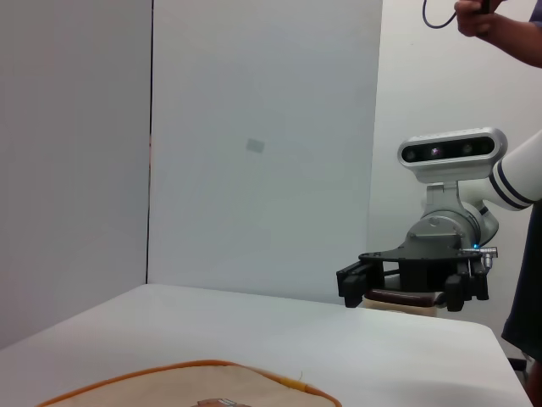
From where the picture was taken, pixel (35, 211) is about 67.5 centimeters away.
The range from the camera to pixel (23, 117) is 64.3 centimeters.
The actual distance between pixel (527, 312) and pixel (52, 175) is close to 98.8 centimeters.
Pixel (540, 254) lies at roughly 110.9 centimeters from the camera.
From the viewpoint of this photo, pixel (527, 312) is 112.3 centimeters away.
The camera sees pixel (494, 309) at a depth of 181.3 centimeters.
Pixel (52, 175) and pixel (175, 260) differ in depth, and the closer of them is pixel (52, 175).
